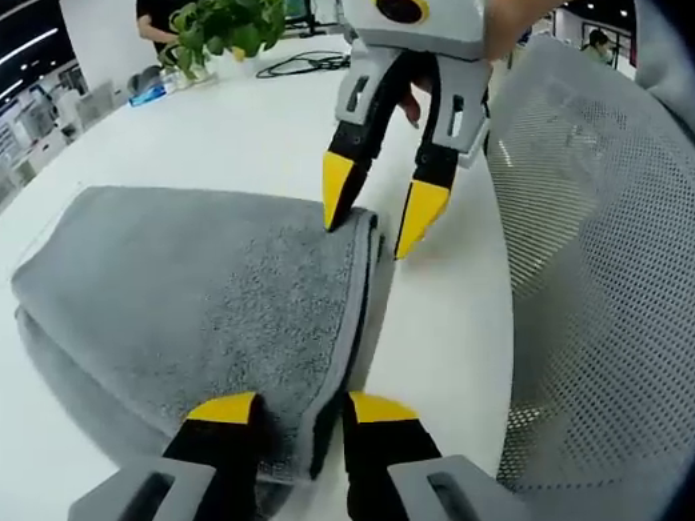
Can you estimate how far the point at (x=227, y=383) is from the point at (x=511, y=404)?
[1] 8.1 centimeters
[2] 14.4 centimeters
2
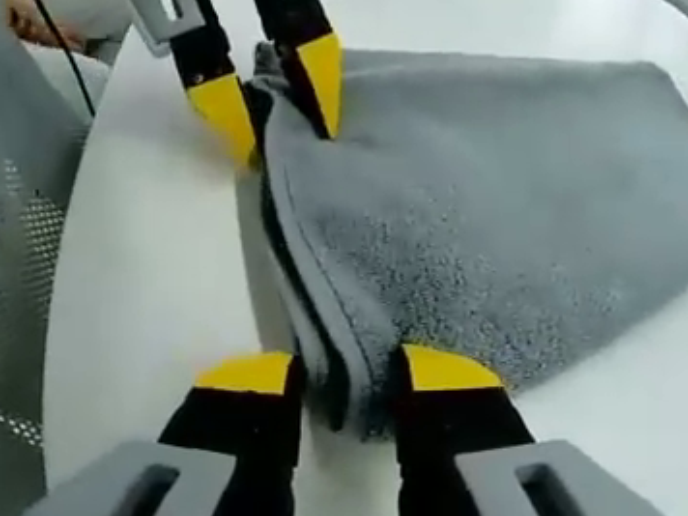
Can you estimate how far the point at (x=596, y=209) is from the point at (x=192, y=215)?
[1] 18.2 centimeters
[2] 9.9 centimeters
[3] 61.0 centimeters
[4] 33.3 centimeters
1
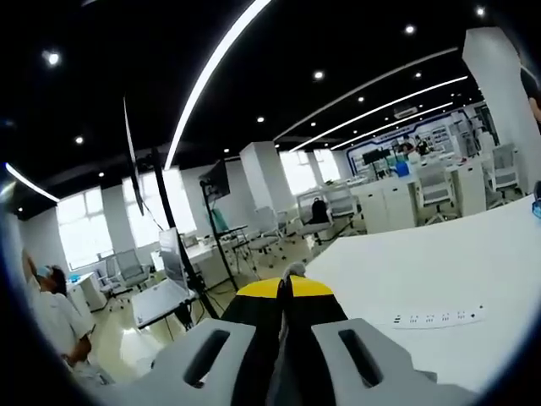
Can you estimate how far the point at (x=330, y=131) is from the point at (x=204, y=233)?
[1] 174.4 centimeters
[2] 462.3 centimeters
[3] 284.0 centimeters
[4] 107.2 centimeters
2
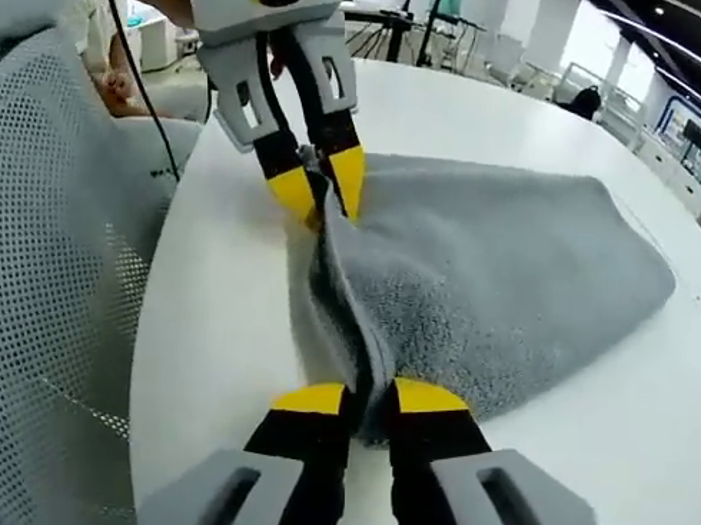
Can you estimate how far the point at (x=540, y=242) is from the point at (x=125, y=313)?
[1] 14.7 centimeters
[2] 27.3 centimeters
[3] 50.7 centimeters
2
